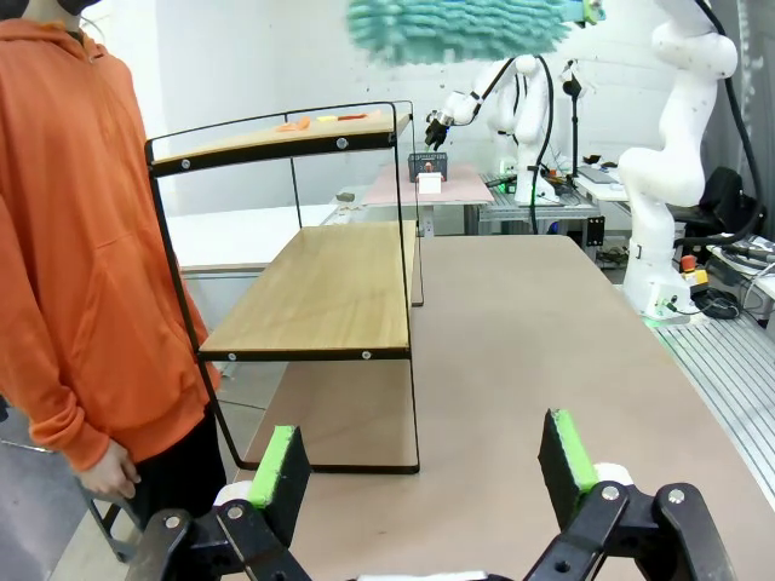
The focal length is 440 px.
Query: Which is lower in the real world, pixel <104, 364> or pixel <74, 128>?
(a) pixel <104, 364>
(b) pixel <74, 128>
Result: a
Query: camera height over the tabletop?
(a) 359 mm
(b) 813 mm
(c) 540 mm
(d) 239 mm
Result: a
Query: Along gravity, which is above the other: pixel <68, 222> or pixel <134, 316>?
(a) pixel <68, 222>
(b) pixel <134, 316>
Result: a
